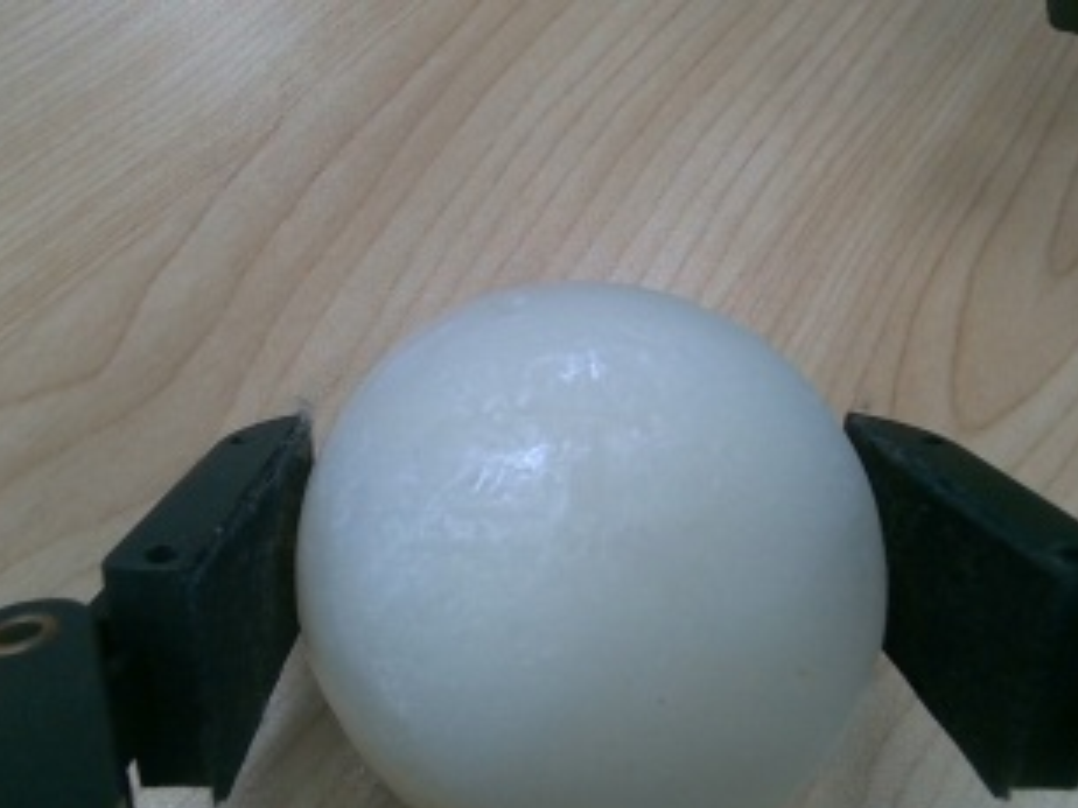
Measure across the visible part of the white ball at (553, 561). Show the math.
True span ≈ 5.7 cm
Opposite edges: (299, 561), (880, 561)
Span in pixels = 880 − 299 = 581 px
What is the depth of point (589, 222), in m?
0.137
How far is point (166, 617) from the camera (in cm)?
6.4
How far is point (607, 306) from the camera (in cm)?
7.9
